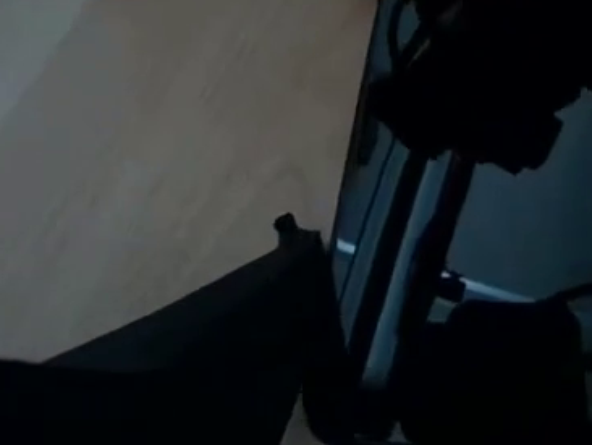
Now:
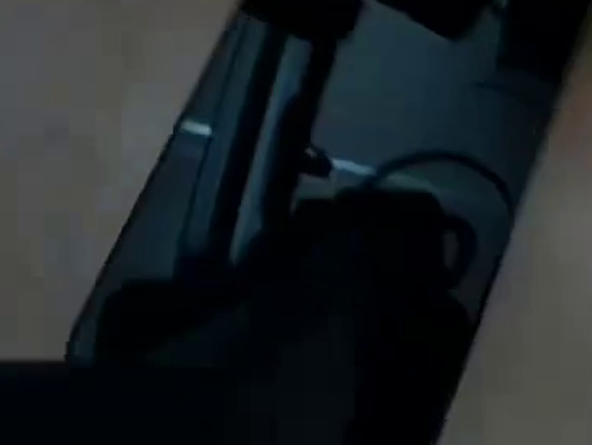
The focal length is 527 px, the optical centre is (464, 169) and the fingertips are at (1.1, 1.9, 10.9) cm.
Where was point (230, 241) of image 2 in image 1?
[365, 362]
